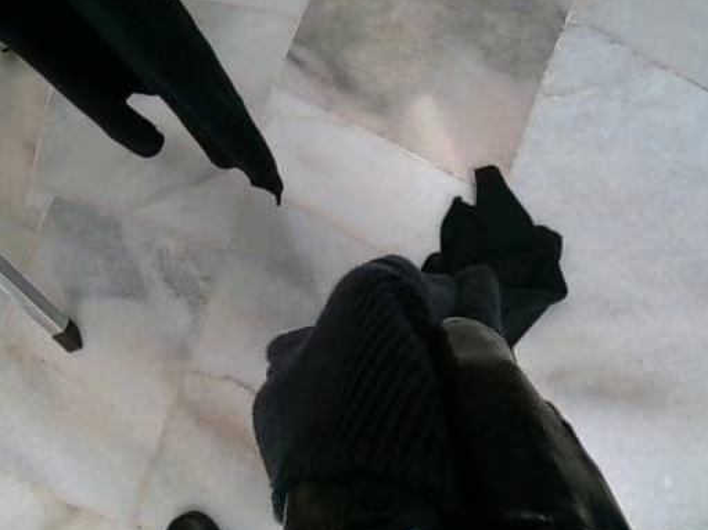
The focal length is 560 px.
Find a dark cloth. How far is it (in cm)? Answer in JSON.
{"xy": [493, 234], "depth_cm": 63.4}
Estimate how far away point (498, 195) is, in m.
0.64
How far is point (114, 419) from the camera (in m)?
0.68
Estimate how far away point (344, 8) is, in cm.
69.8
